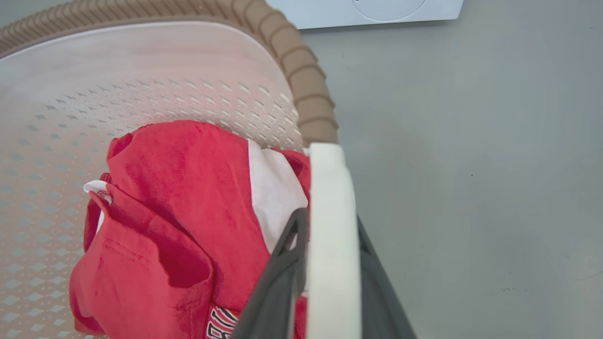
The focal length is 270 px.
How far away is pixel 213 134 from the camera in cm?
17.2

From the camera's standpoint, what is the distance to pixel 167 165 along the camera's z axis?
175mm

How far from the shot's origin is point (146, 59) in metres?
0.13

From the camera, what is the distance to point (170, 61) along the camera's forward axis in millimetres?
131
